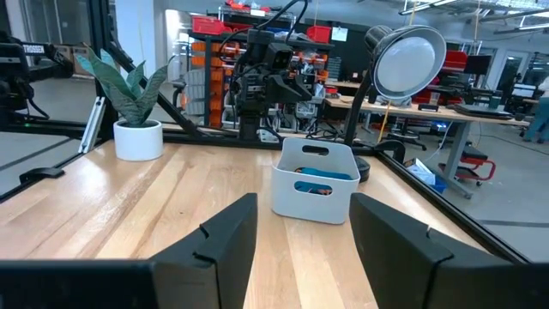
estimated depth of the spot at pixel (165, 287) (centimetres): 3.8
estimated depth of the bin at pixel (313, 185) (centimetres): 43.2
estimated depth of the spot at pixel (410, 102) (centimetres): 270.1
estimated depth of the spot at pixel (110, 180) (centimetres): 50.3
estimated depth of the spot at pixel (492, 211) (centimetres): 242.0
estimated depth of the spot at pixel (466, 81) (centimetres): 384.9
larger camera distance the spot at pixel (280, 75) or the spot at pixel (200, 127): spot at pixel (200, 127)
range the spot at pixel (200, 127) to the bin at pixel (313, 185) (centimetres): 57.8
